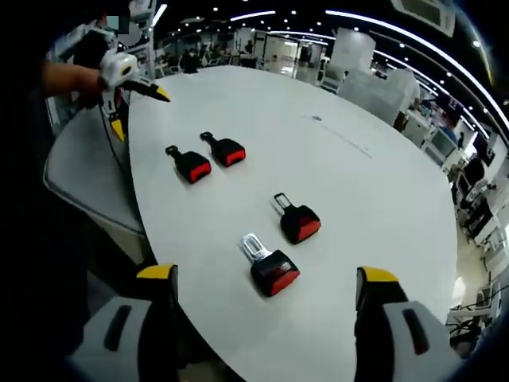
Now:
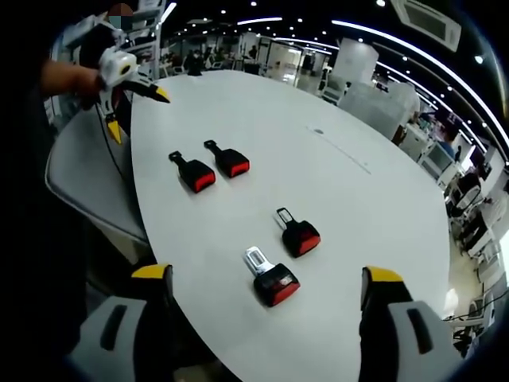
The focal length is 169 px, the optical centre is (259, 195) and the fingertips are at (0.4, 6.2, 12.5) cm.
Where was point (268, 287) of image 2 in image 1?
[265, 274]
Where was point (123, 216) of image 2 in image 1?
[122, 210]
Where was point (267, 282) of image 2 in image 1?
[265, 270]
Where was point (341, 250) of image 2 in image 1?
[341, 235]
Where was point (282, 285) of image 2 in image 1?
[281, 273]
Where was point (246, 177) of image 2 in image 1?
[242, 166]
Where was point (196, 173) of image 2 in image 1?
[192, 164]
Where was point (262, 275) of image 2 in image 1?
[259, 263]
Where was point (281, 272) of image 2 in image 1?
[279, 259]
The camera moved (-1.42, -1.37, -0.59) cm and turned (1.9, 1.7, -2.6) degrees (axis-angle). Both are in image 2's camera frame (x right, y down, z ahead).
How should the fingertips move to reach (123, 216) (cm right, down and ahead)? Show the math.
Same point in image 1: (122, 210)
Lens distortion: too large to triangulate
Depth: about 21.5 cm
Right of the camera: about -23.1 cm
Down from the camera: about 3.6 cm
From the fingertips = (right, down, depth) - fingertips = (-23.1, 3.6, 21.5) - (0.4, 6.2, 12.5) = (-23.5, -2.6, 9.0) cm
Between the fingers? no
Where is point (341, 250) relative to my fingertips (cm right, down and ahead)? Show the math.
Same point in image 1: (341, 235)
Lens distortion: too large to triangulate
Depth: about 26.3 cm
Right of the camera: about 14.5 cm
Down from the camera: about 9.8 cm
From the fingertips = (right, down, depth) - fingertips = (14.5, 9.8, 26.3) - (0.4, 6.2, 12.5) = (14.1, 3.6, 13.8) cm
Between the fingers? no
